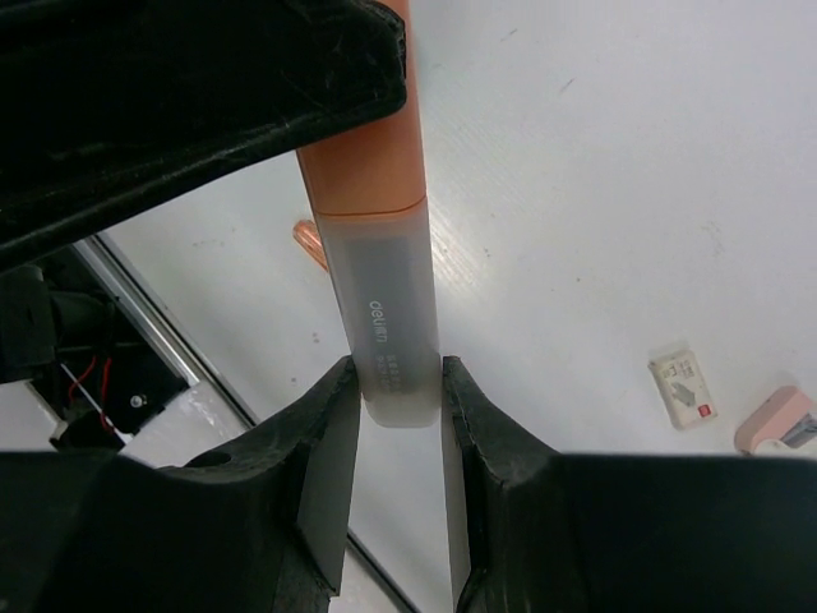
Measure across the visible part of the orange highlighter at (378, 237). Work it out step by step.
Real size ~ 2.3 cm
Edges: (324, 243), (429, 233)
Apparent size = sqrt((429 - 324)**2 + (243 - 233)**2) = 105 px
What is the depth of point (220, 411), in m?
0.423
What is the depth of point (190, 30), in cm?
6.4
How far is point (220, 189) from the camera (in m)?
0.432
